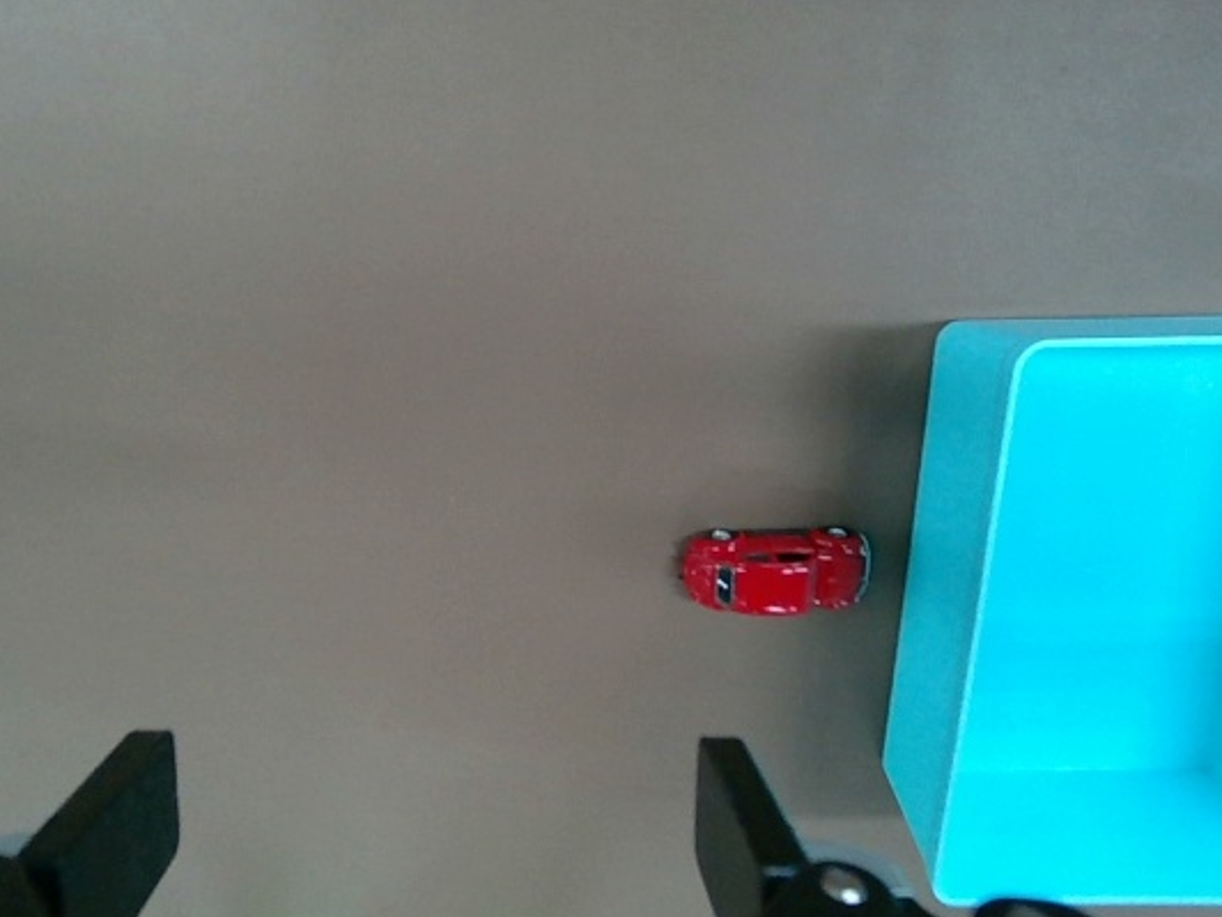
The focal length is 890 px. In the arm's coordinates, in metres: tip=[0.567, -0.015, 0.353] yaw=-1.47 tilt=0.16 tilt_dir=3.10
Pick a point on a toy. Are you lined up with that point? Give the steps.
Toy: pixel (775, 571)
Where the gripper would land: (493, 366)
Error right in the image ≈ 0.160 m
Error up in the image ≈ -0.114 m
Image right, in the arm's axes = (cos(yaw), sin(yaw)) = (cos(-1.47), sin(-1.47)) = (0.101, -0.995)
Image up, in the arm's axes = (-sin(yaw), cos(yaw)) = (0.995, 0.101)
Move = error right * image right + error up * image up = 0.160 * (0.101, -0.995) + (-0.114) * (0.995, 0.101) = (-0.097, -0.171) m
Goal = tip + move = (0.567, -0.015) + (-0.097, -0.171) = (0.470, -0.186) m
Distance to move = sqrt((-0.097)^2 + (-0.171)^2) = 0.197 m
Lined up (within 0.02 m)? 0.197 >= 0.02, so no
